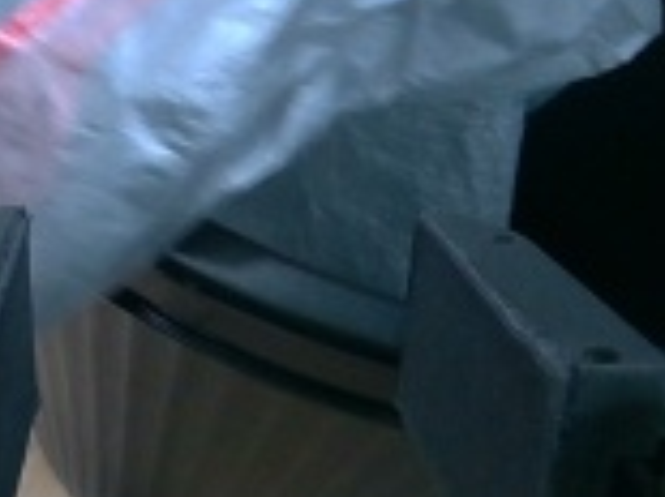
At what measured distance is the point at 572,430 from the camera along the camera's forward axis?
0.082 meters

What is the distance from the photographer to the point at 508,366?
0.293ft

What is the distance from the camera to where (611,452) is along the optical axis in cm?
8.3

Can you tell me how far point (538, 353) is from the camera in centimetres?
8.4

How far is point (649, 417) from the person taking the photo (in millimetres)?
82

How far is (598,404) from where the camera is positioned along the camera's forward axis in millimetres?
81

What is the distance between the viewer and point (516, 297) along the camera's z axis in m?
0.093
